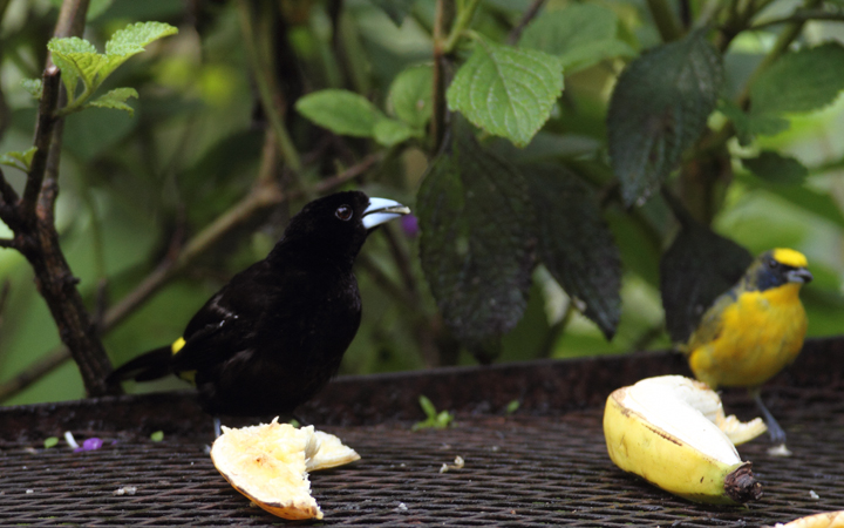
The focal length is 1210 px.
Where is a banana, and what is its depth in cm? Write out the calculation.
Pixel: (680, 440)
Edge pixels: (607, 398), (761, 488)
Size in the image = √((761 - 607)² + (488 - 398)²) = 178 px
Physical size ≈ 8.2 cm
Depth = focal length · physical size / size in the image = 1210 · 8.2 / 178 = 55.7 cm
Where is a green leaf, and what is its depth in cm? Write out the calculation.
Pixel: (475, 242)
Edge pixels: (461, 120), (487, 359)
Size in the image = √((487 - 461)² + (359 - 120)²) = 240 px
Physical size ≈ 13.2 cm
Depth = focal length · physical size / size in the image = 1210 · 13.2 / 240 = 66.5 cm
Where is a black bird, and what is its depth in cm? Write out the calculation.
Pixel: (278, 316)
Edge pixels: (201, 403), (393, 201)
Size in the image = √((393 - 201)² + (403 - 201)²) = 279 px
Physical size ≈ 14.5 cm
Depth = focal length · physical size / size in the image = 1210 · 14.5 / 279 = 62.9 cm
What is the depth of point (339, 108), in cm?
70.0
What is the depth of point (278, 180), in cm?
84.4
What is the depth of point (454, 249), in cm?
66.5
